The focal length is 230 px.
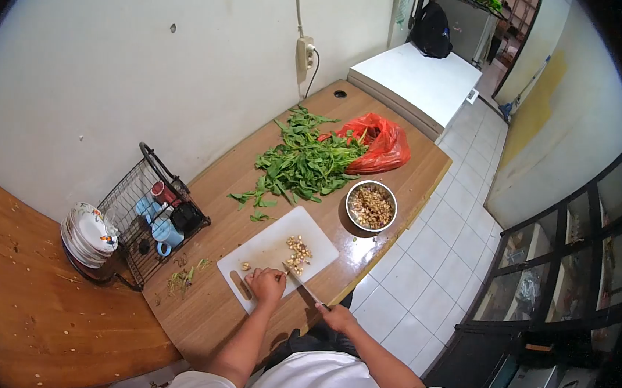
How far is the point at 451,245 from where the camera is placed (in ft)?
4.78

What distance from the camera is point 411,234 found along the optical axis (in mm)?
1501

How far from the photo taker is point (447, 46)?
1.15m

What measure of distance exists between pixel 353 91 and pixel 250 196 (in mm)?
756

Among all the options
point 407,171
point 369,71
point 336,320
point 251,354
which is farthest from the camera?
point 369,71

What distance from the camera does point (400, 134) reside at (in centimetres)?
87.8

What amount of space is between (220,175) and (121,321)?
67.6 cm

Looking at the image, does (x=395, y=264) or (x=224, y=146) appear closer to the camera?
(x=224, y=146)

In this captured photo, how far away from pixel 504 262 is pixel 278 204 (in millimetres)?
1793

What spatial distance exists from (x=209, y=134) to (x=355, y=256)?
70.4 cm

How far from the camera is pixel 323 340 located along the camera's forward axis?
59.3 centimetres

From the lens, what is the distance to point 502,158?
1876mm

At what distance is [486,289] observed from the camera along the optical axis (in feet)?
3.90

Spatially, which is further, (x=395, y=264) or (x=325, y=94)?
(x=395, y=264)

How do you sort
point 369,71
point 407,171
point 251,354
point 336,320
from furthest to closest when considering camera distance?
point 369,71, point 407,171, point 336,320, point 251,354

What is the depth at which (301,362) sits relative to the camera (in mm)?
402

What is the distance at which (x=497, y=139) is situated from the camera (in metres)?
2.04

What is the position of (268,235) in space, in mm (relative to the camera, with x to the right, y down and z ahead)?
(-146, 142, 756)

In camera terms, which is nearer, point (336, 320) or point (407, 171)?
point (336, 320)

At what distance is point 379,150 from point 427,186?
0.26m

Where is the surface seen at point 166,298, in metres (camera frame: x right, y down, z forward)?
(-0.523, 0.377, 0.634)

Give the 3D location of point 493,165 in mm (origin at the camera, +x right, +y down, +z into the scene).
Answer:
(2000, -341, 1858)

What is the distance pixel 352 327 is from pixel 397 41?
1.70 meters
